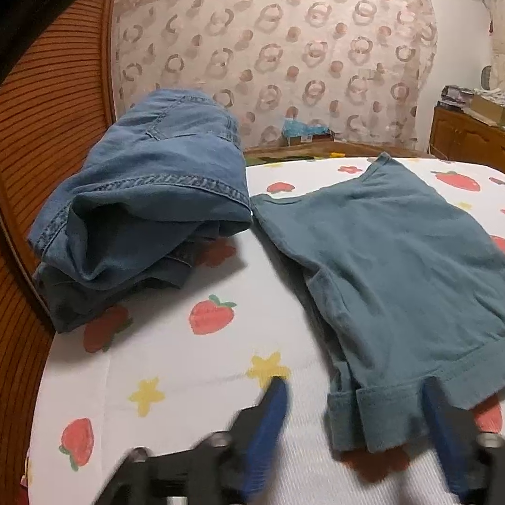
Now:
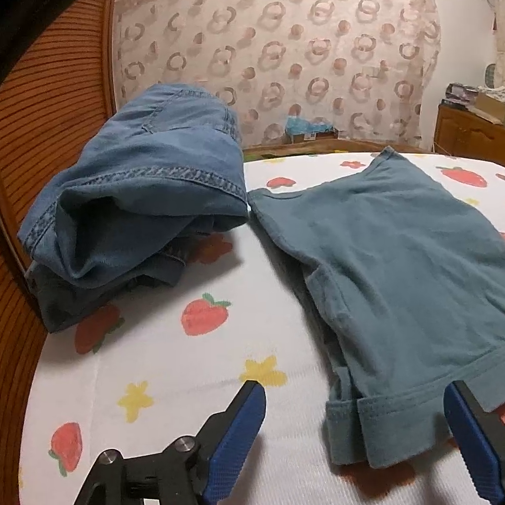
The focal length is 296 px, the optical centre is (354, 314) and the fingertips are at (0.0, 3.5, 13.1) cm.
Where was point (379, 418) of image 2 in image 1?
[376, 406]
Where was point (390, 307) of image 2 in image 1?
[385, 306]
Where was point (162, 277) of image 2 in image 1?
[169, 280]
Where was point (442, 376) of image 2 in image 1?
[433, 370]
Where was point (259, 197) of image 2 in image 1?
[260, 202]
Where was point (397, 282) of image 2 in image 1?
[392, 284]
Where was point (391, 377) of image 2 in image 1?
[386, 369]
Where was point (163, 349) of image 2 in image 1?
[172, 347]
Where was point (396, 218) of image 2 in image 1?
[392, 223]
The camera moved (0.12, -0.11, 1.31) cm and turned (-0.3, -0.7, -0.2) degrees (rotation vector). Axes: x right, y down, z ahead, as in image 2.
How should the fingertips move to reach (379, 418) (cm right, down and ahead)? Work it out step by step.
In image 1: (376, 406)
Lens distortion: small
With the camera's turn undone = (376, 406) rotated by (0.3, 0.7, 0.2) degrees = (379, 404)
Parallax in y = 404 − 418 = -14 px
Pixels from centre = 404 − 314 = 90 px
Depth = (focal length × move down − pixels from centre × move ahead) / parallax = (296 × (-0.11) − 90 × 1.31) / (-14) = (-32.56 − 117.9) / (-14) = -150.46 / (-14) = 10.7 cm
Right of the camera ≈ 1.0 cm
Down from the camera ≈ 4.0 cm
From the fingertips = (right, down, depth) − fingertips = (1.0, 4.0, 10.7) − (0.0, 3.5, 13.1) = (1.0, 0.5, -2.4) cm
Would closing now pinch that exact spot? yes
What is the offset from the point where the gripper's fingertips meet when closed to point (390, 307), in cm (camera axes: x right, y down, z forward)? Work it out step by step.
In image 1: (385, 306)
Lens distortion: small
With the camera's turn undone = (385, 306) rotated by (0.3, 0.7, 0.2) degrees = (389, 305)
Parallax in y = 305 − 307 = -2 px, too small to triangulate
Estimated depth ≈ 17.7 cm
Right of the camera = (x − centre x) × depth / focal length = (390 − 354) × 17.7 / 296 = 2.2 cm
Down from the camera = (y − centre y) × depth / focal length = (307 − 314) × 17.7 / 296 = -0.4 cm
From the fingertips = (right, down, depth) − fingertips = (2.2, -0.4, 17.7) − (0.0, 3.5, 13.1) = (2.2, -3.9, 4.6) cm
Would closing now pinch that exact spot? no
